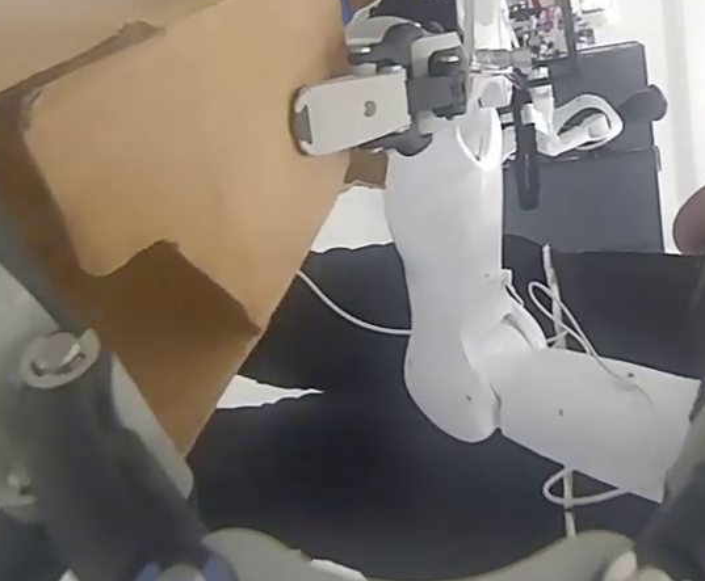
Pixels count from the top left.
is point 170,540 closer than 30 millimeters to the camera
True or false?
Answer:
false
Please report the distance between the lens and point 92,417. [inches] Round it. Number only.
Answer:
3
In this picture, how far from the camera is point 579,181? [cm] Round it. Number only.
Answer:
337
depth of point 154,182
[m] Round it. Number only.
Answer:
0.13
